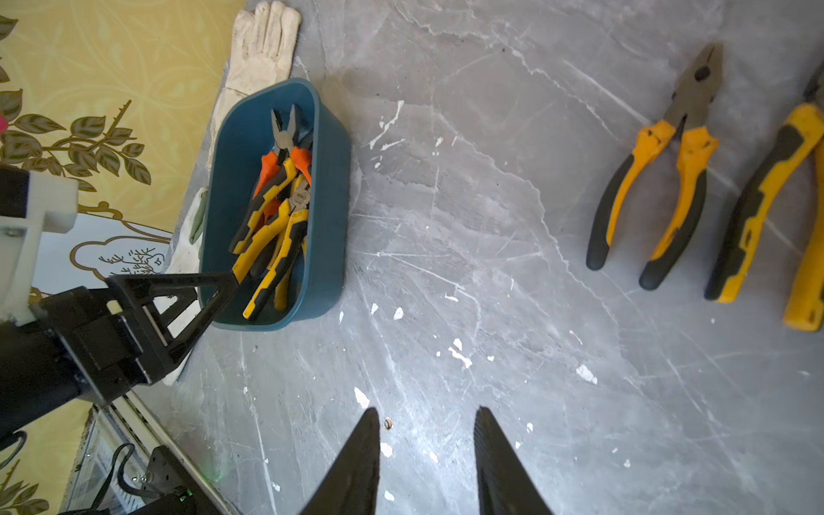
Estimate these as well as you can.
### how far in front of the tool tip is the yellow pliers at column 685, row 116, along the approach
16.6 centimeters

### Along the line the hand is pointing, how far ahead of the fingertips does the dark teal storage box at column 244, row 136 lie?
31.0 centimeters

### Need the vertical delta between the gripper's pointing axis and the yellow pliers at column 685, row 116 in end-effector coordinates.
Up: 8.0 centimeters

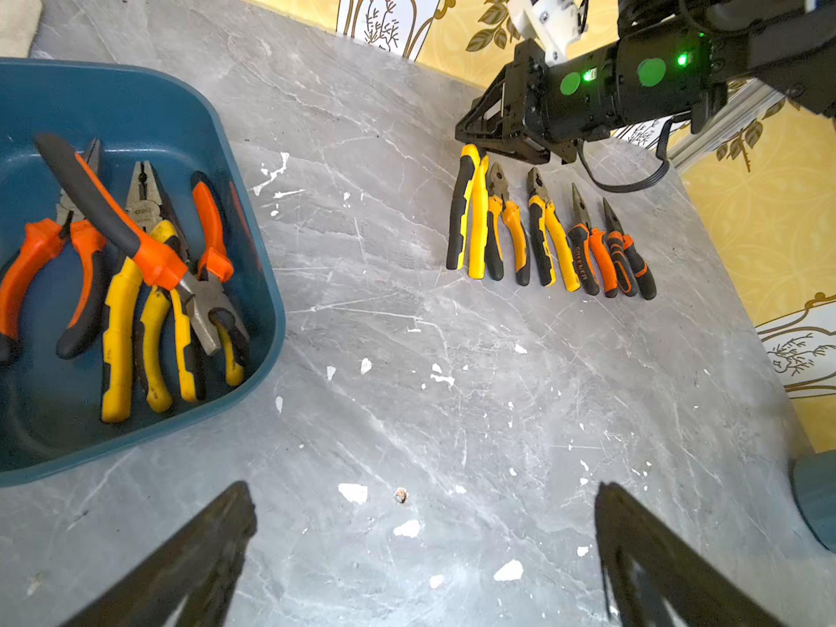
### how far in front of the tool tip is the pliers at column 164, row 270, along the approach
14.0 centimeters

### Along the line the hand is pointing, how far ahead of the fingertips does the blue storage box at column 11, row 425 lie?
8.3 centimeters

### Need the vertical delta between the gripper's pointing axis and the pliers at column 164, row 270 in end-effector coordinates.
Up: 0.7 centimeters

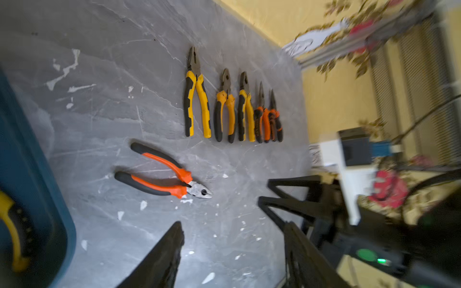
### how far in front of the tool tip is the pliers at column 196, row 189, along the approach
16.6 centimeters

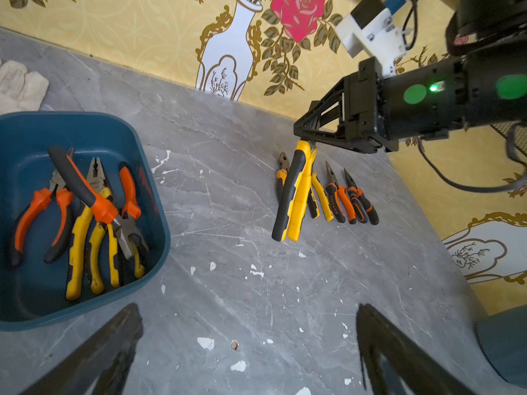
### how far in front of the tool tip is the pliers at column 43, row 196, along the approach
17.3 centimeters

